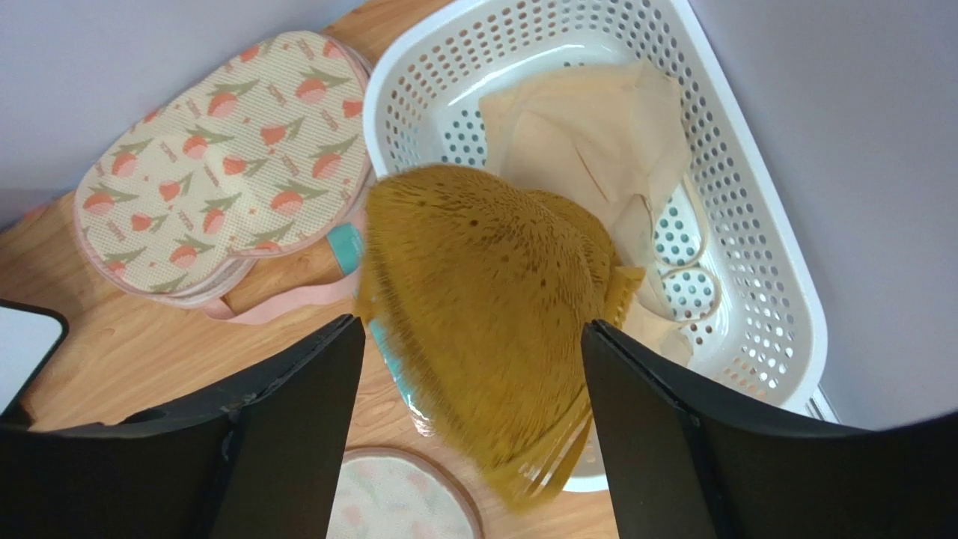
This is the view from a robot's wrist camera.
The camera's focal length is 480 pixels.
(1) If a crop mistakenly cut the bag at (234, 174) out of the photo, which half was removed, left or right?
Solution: left
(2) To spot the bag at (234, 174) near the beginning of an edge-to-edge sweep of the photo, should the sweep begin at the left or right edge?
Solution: left
